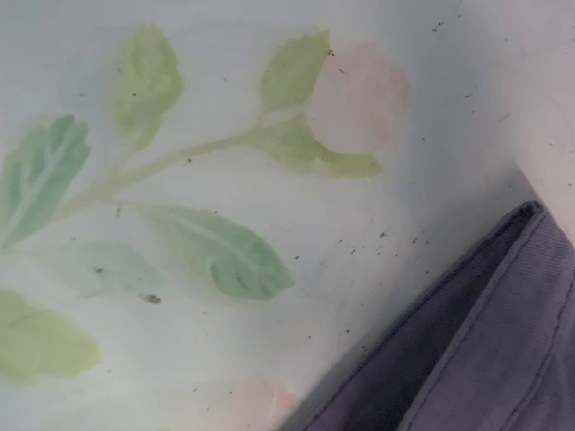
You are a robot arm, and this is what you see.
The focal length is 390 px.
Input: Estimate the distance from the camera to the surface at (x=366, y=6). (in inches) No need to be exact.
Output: 7 inches
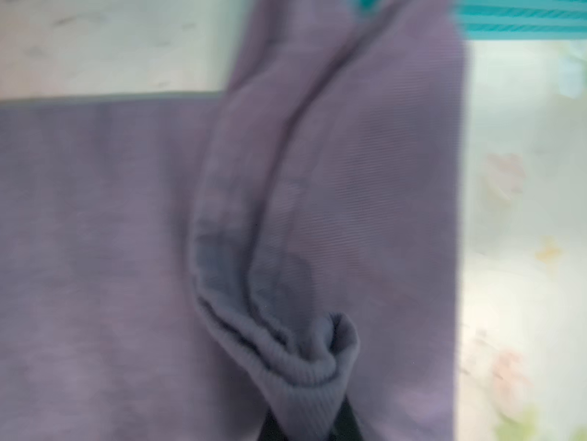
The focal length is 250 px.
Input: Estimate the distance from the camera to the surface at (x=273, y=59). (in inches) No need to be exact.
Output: 5 inches
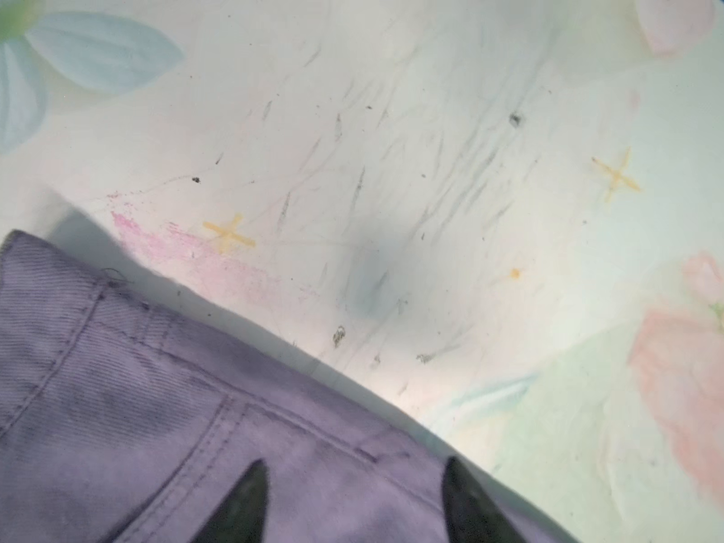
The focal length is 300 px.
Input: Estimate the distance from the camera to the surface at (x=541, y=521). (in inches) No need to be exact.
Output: 6 inches
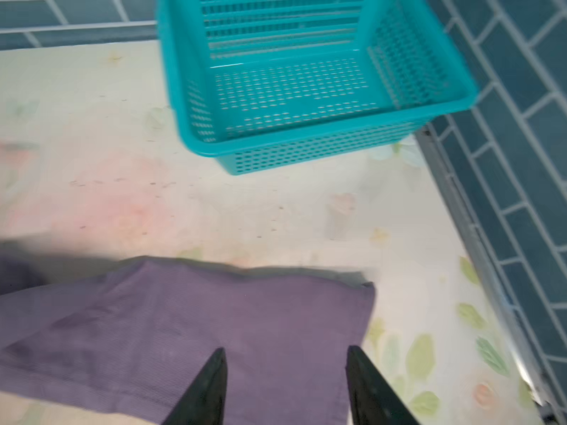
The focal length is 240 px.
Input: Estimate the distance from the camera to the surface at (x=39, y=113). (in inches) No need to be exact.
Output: 14 inches
